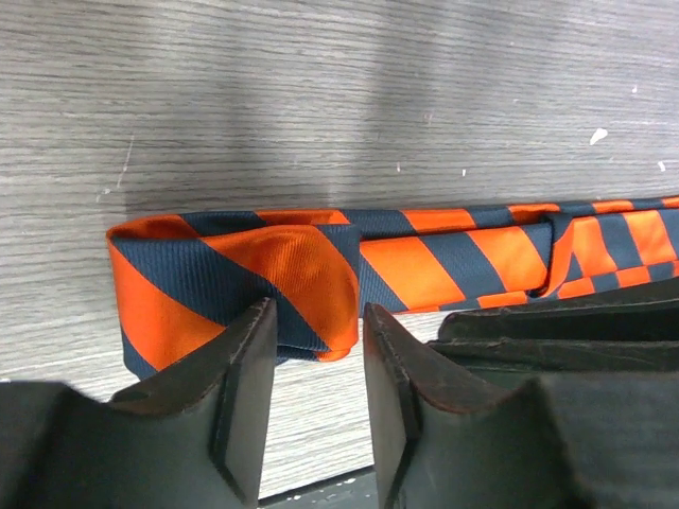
Which is farther from the spot the photo was taken from, the point at column 209, row 467 or the point at column 315, row 91? the point at column 315, row 91
Give me the depth of the point at column 276, row 300. approximately 14.1 cm
The point at column 77, row 296 is how far from the camera? approximately 15.1 cm
